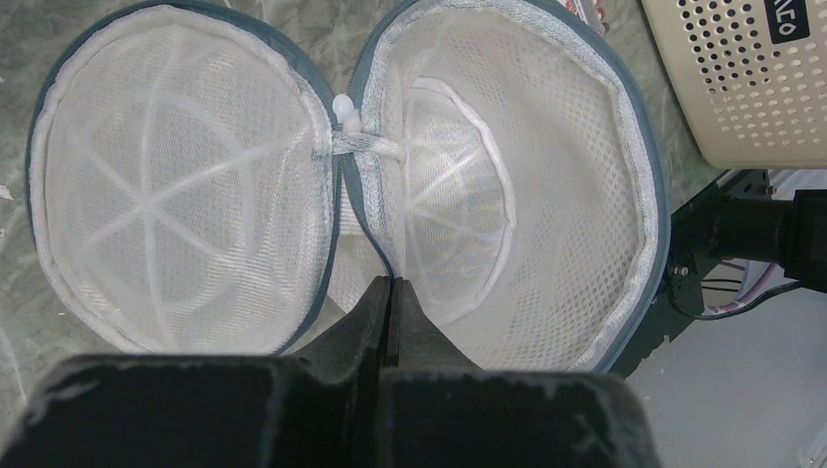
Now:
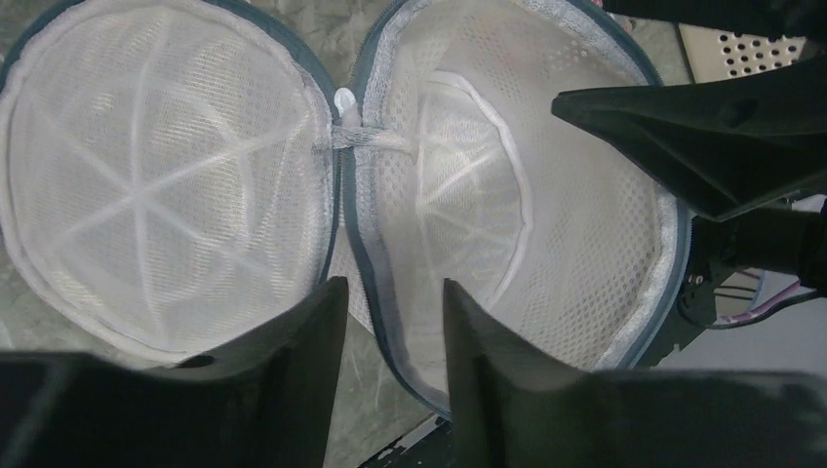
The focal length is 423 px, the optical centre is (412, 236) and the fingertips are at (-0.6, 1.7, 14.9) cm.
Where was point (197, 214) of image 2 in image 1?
[201, 224]
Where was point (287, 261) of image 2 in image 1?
[287, 272]
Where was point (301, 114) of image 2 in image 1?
[301, 121]
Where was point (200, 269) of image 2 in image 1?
[204, 278]
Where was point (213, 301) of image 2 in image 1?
[216, 311]
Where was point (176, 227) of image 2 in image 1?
[181, 236]
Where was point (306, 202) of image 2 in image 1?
[306, 210]
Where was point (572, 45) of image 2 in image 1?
[553, 52]
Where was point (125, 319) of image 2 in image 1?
[139, 329]
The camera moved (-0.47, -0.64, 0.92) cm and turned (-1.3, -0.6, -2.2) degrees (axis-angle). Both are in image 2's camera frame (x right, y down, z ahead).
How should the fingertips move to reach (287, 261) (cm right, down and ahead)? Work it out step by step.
Same point in image 1: (287, 272)
Lens distortion: small
Without the rotation = (287, 272) rotated by (1.3, 0.6, 2.2) degrees = (291, 258)
Parallax in x = 291 - 287 = 4 px, too small to triangulate
Depth by eye ≈ 17.3 cm
Right of the camera = (x - centre x) × depth / focal length = (287 - 412) × 17.3 / 423 = -5.1 cm
Down from the camera = (y - centre y) × depth / focal length = (261 - 236) × 17.3 / 423 = 1.0 cm
Offset = (right, down, depth) - fingertips = (-5.1, 1.0, 17.3) - (-0.6, 1.7, 14.9) = (-4.5, -0.7, 2.4) cm
If I closed now, would that point be between the fingertips? no
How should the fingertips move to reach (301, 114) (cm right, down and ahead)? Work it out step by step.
Same point in image 1: (301, 121)
Lens distortion: small
Without the rotation = (301, 121) rotated by (1.3, 0.6, 2.2) degrees = (310, 107)
Parallax in x = 310 - 301 = 9 px, too small to triangulate
Depth by eye ≈ 15.9 cm
Right of the camera = (x - centre x) × depth / focal length = (301 - 412) × 15.9 / 423 = -4.2 cm
Down from the camera = (y - centre y) × depth / focal length = (114 - 236) × 15.9 / 423 = -4.6 cm
Offset = (right, down, depth) - fingertips = (-4.2, -4.6, 15.9) - (-0.6, 1.7, 14.9) = (-3.6, -6.3, 1.0) cm
If I closed now, would that point be between the fingertips? no
